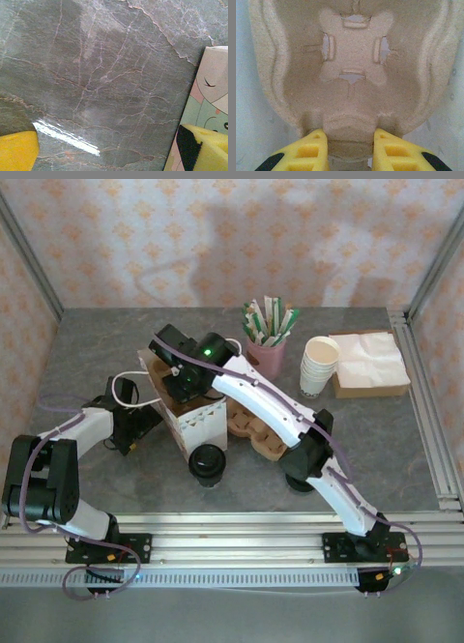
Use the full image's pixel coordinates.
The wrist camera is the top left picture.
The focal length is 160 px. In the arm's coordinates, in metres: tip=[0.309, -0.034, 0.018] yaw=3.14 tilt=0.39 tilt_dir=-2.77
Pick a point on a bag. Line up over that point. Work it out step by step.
Bag: at (214, 94)
Spot straight below the gripper: (100, 123)
Offset right in the picture ≈ 0.064 m
Offset up in the picture ≈ 0.019 m
Picture right, in the arm's axes = (cos(yaw), sin(yaw)) = (cos(3.14), sin(3.14)) = (-1.000, 0.002)
Picture up, in the arm's axes = (-sin(yaw), cos(yaw)) = (-0.002, -1.000)
Move = offset right × picture right + offset up × picture up = 0.064 × (-1.000, 0.002) + 0.019 × (-0.002, -1.000) = (-0.064, -0.019) m
New position = tip + move = (0.309, -0.034) + (-0.064, -0.019) = (0.245, -0.053) m
Distance to move = √((-0.064)² + (-0.019)²) = 0.067 m
Lined up before moving (within 0.02 m)? 0.067 ≥ 0.02, so no
